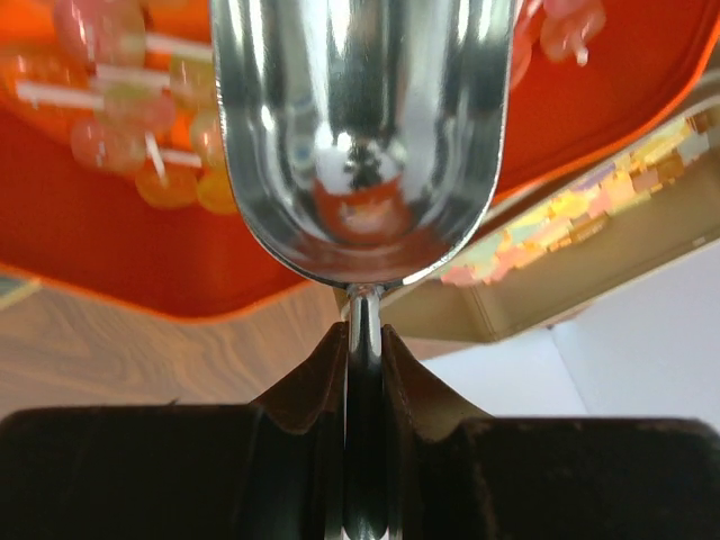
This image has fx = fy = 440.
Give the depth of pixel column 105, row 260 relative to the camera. Roughly 12.7 centimeters from the viewpoint.
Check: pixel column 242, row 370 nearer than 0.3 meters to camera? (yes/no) no
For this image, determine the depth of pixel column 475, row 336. The camera is 32.9 centimeters from pixel column 475, row 336.
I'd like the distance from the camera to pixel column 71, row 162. It's about 13.1 centimeters away.
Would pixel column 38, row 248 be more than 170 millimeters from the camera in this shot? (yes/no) no
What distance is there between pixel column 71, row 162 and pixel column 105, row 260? 3.3 centimeters
